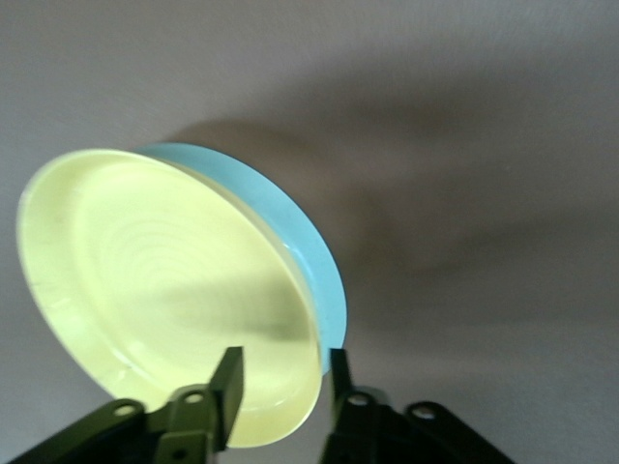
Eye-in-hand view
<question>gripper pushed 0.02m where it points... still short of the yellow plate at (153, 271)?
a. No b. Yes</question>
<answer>b</answer>
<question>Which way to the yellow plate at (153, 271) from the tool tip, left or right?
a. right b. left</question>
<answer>b</answer>
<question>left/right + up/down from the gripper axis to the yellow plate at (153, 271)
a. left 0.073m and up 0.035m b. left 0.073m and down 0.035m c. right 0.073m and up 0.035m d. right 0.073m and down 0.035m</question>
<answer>a</answer>
